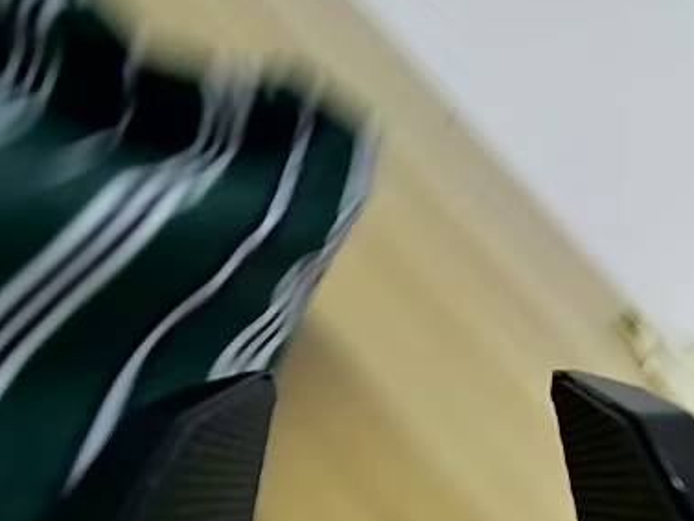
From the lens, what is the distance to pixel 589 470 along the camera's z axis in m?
0.08

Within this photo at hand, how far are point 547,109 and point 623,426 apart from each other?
55.9cm

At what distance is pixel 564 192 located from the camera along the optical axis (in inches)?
23.01

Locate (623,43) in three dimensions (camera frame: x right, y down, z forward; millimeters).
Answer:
(250, -194, 540)

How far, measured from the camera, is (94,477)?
2.38 inches

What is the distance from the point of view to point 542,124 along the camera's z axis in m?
0.58

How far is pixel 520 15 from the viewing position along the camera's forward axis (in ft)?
1.87

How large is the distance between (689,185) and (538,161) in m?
0.14

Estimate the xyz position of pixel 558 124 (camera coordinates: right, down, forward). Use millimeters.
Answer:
(209, -132, 576)

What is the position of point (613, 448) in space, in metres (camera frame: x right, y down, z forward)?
(0.035, 0.025, 0.071)

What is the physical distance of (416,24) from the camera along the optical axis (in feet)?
2.00

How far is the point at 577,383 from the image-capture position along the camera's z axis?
8.8cm

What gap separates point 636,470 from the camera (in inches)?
2.55

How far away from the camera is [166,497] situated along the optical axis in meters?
0.06
